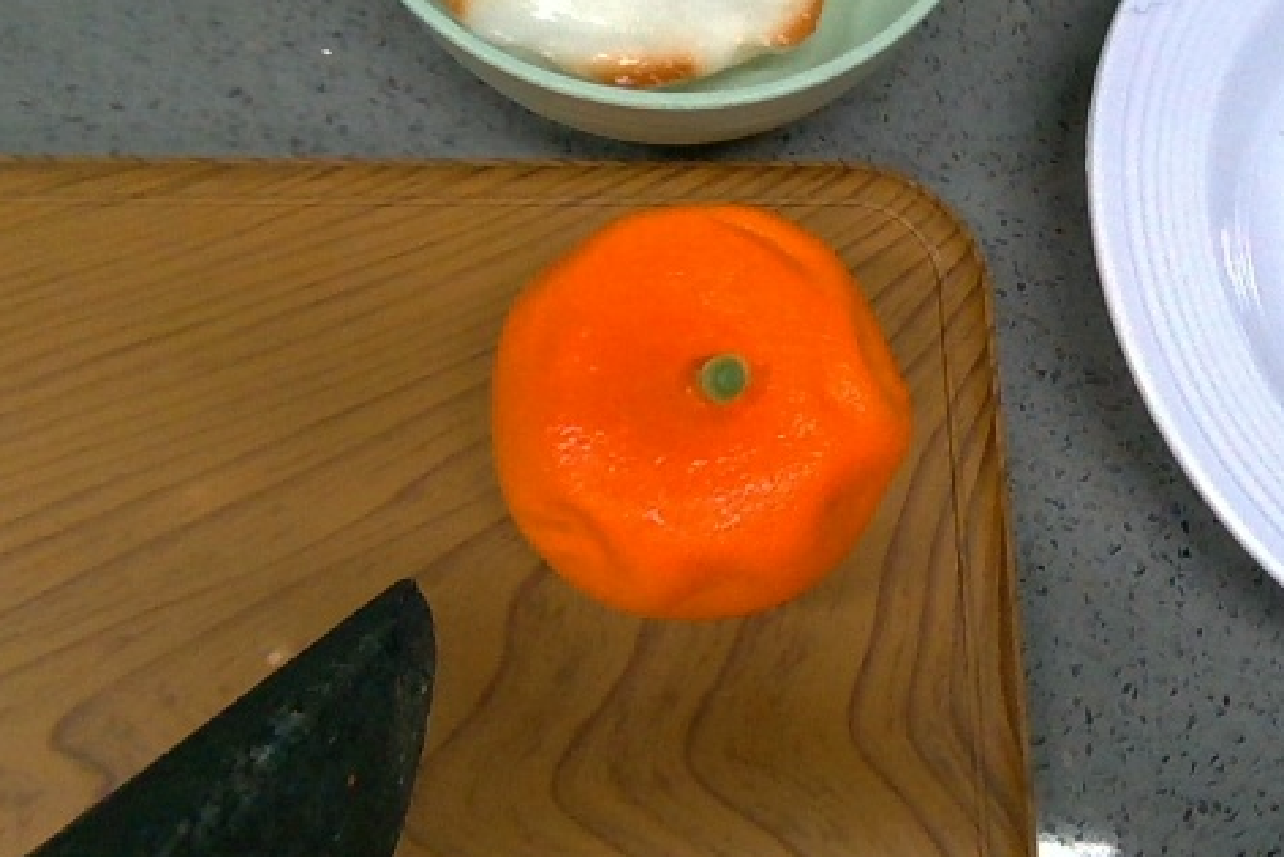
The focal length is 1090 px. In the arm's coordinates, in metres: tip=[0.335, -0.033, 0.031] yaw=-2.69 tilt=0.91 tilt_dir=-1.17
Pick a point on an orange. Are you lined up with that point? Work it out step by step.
Orange: at (700, 409)
Spot straight below the gripper: (778, 756)
Offset right in the picture ≈ -0.018 m
Offset up in the picture ≈ 0.046 m
Picture right, in the arm's axes = (cos(yaw), sin(yaw)) = (cos(-2.69), sin(-2.69)) = (-0.900, -0.436)
Picture up, in the arm's axes = (-sin(yaw), cos(yaw)) = (0.436, -0.900)
Move = offset right × picture right + offset up × picture up = -0.018 × (-0.900, -0.436) + 0.046 × (0.436, -0.900) = (0.036, -0.034) m
Goal = tip + move = (0.335, -0.033) + (0.036, -0.034) = (0.371, -0.067) m
Distance to move = √(0.036² + (-0.034)²) = 0.050 m
Lined up (within 0.02 m)? 0.050 ≥ 0.02, so no
